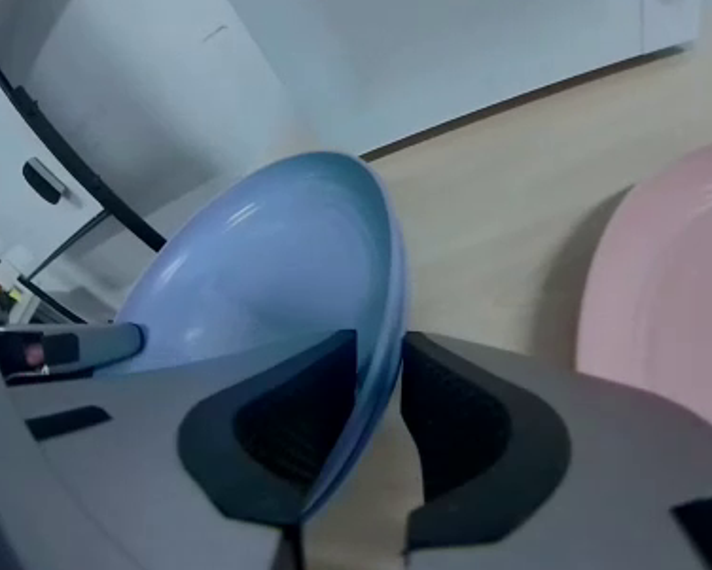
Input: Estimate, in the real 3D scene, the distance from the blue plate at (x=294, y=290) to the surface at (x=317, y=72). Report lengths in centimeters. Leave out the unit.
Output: 18.3
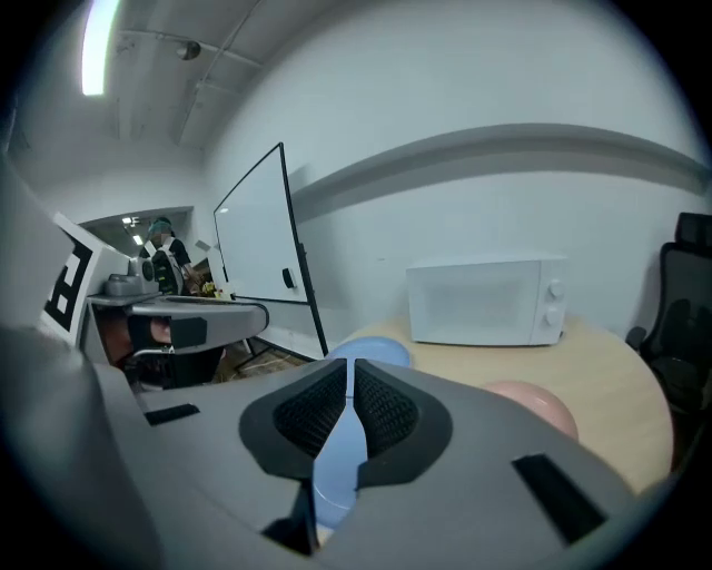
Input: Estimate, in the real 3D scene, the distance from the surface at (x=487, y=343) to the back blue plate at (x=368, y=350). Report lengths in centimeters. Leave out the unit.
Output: 36.0
